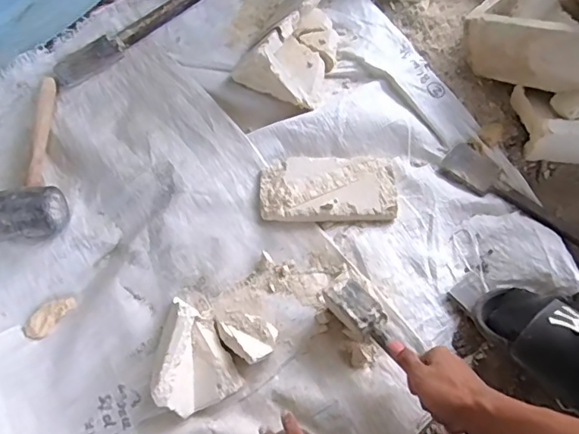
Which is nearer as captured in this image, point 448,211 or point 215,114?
point 448,211

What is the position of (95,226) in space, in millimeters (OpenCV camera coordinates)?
(-288, 13, 758)

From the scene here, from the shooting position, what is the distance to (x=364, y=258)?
70.8 centimetres

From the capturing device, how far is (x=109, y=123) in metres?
0.824

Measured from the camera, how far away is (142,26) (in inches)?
34.86

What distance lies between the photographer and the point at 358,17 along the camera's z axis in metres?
0.860

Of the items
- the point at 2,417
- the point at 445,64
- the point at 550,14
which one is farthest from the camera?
the point at 445,64

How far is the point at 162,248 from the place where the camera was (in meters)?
0.722

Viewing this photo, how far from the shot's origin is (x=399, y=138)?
30.44 inches

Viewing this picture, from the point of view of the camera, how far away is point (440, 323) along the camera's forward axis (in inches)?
26.24

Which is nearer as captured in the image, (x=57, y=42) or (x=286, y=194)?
(x=286, y=194)

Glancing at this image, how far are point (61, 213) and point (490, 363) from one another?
0.617 m

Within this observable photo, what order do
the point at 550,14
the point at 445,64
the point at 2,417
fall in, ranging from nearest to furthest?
the point at 2,417 → the point at 550,14 → the point at 445,64

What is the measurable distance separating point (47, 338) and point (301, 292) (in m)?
0.356

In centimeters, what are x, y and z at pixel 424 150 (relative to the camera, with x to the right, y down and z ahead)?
(20.9, -10.3, 77.0)

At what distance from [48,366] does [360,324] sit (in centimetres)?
42.3

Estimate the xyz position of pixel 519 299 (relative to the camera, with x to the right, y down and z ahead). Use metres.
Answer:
(0.295, 0.106, 0.642)

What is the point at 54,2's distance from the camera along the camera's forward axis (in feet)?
2.980

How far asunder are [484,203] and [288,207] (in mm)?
287

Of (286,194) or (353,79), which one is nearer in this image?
(286,194)

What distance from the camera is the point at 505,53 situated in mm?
756

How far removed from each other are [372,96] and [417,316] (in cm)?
34.7

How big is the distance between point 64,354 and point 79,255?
0.139 metres
